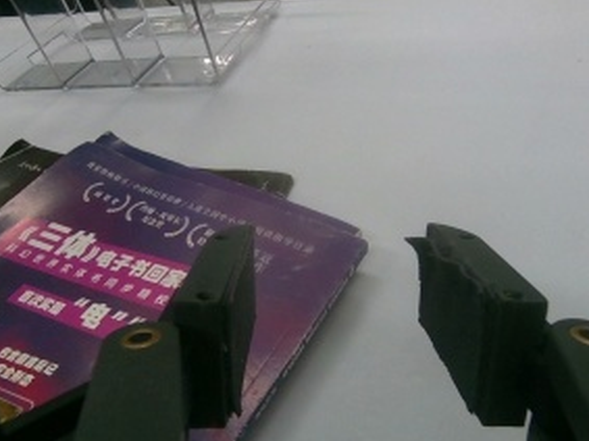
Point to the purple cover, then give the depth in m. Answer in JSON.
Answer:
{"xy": [96, 271], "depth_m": 0.227}

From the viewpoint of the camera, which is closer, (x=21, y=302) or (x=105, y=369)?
(x=105, y=369)

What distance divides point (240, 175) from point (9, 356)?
0.147 meters

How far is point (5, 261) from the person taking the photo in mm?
241

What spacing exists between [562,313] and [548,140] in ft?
0.364

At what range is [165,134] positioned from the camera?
1.055ft

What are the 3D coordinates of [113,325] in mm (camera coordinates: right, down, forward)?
(-81, 47, 203)

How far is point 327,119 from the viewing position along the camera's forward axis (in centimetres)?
29.8

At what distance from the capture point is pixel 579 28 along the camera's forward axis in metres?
0.317

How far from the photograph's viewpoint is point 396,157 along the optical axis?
25.8 centimetres

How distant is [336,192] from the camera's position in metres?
0.247

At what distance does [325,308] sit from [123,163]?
16.2cm

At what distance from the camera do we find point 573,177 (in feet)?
0.726

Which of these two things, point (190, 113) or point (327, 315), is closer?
point (327, 315)

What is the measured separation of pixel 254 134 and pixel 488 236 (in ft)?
0.531

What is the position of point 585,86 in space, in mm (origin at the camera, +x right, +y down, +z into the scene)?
(175, -81, 269)

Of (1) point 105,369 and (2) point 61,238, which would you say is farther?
(2) point 61,238

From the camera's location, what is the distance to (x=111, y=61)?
43.2 centimetres
